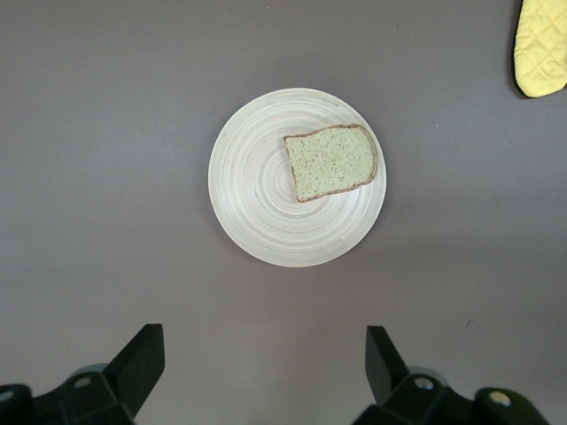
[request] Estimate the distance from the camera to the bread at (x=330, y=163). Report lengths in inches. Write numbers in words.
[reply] twenty-three inches
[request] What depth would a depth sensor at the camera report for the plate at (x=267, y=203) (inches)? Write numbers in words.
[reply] twenty-four inches
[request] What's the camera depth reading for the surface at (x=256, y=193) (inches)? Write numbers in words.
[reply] twenty-four inches
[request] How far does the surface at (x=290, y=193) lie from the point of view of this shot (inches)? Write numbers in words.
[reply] twenty-four inches
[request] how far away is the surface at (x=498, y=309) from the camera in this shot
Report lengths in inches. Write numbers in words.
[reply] twenty-five inches
